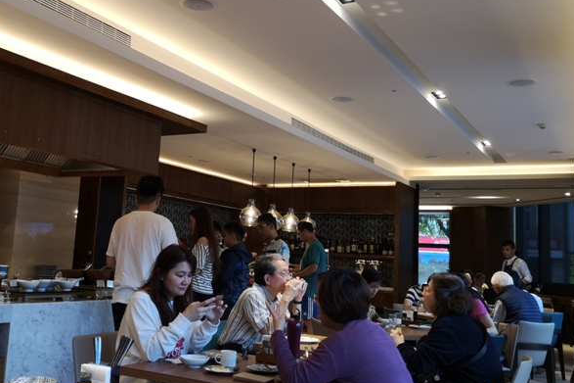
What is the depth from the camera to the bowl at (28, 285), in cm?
423.8
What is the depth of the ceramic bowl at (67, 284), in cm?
465.0
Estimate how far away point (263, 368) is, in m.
2.75
